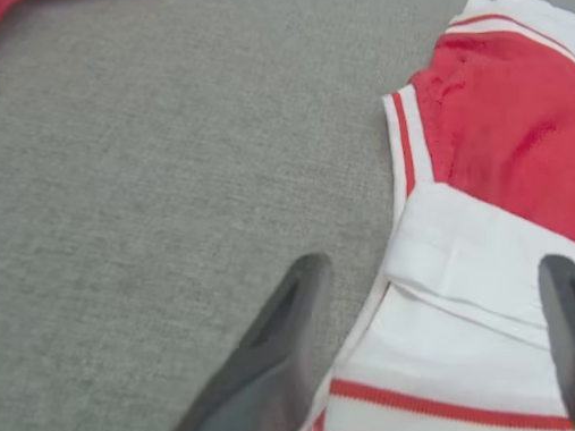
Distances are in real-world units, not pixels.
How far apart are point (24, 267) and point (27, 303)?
0.013 metres

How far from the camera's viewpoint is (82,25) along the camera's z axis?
275 mm

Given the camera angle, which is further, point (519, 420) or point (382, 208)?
point (382, 208)

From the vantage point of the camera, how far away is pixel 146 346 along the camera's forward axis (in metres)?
0.166

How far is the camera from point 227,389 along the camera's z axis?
8.1 cm

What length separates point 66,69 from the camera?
9.87 inches

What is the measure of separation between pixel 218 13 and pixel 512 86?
0.478 ft

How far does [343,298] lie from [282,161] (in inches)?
2.51

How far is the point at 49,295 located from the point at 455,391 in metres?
0.116

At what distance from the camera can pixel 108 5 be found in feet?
0.950

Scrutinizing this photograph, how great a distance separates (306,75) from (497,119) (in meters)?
0.086

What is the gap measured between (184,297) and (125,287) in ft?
0.055

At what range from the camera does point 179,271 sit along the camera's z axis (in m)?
0.182

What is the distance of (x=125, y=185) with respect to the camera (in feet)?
0.678

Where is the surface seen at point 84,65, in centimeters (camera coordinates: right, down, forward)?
(-7.7, -5.9, 25.3)

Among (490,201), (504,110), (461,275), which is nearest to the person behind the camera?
(461,275)

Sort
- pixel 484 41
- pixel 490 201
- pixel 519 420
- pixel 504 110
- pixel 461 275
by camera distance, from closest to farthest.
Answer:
pixel 519 420 < pixel 461 275 < pixel 490 201 < pixel 504 110 < pixel 484 41

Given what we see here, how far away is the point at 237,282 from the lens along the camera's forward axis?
17.9 centimetres

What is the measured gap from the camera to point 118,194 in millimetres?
204

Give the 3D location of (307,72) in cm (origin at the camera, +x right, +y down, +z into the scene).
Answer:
(1.0, -6.4, 25.8)

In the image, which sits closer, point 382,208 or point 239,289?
point 239,289

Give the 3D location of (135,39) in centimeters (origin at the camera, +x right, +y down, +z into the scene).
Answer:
(-6.2, -7.5, 26.8)

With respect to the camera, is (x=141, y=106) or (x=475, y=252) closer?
(x=475, y=252)
